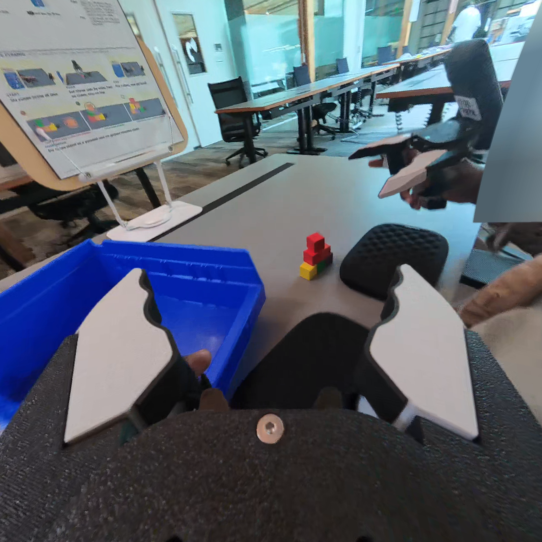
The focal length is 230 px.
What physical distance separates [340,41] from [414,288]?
23.318 feet

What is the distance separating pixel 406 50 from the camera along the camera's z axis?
4.470 metres

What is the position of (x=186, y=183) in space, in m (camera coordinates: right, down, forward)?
(-1.207, -1.256, 3.247)

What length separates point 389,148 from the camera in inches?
13.74

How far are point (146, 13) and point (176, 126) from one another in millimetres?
5099

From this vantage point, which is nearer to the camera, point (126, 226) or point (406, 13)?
point (126, 226)

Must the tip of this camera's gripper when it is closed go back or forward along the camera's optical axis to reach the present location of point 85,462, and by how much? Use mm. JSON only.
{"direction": "back", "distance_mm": 96}

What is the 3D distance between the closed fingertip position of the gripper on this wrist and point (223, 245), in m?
0.357

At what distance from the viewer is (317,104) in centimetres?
331.2

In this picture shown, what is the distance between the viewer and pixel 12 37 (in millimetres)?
372

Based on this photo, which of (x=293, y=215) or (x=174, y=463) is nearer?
(x=174, y=463)

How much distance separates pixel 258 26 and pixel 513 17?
412.1cm

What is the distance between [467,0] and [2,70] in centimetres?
689.5

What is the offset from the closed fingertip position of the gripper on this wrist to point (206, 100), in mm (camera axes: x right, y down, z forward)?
(-1330, -3490, 4525)

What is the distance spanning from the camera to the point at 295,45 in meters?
4.606

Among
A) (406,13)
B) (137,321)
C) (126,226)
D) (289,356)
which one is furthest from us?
(406,13)

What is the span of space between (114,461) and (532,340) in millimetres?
298

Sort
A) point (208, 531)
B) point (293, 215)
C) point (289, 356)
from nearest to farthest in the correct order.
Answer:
1. point (208, 531)
2. point (289, 356)
3. point (293, 215)

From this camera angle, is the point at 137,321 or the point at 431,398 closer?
the point at 431,398

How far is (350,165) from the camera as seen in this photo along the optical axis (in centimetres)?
73.8

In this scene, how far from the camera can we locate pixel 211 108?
15.702ft

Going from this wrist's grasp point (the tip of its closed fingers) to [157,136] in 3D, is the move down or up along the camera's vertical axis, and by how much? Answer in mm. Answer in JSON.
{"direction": "up", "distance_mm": 311}

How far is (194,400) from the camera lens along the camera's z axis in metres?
0.161

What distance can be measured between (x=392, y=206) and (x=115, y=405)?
1.852ft

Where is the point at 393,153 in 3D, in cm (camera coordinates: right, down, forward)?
(19.0, -18.2, 35.2)

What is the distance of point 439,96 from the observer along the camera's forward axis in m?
1.355

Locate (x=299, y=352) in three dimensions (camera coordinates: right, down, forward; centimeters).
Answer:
(3.2, 9.0, 25.0)
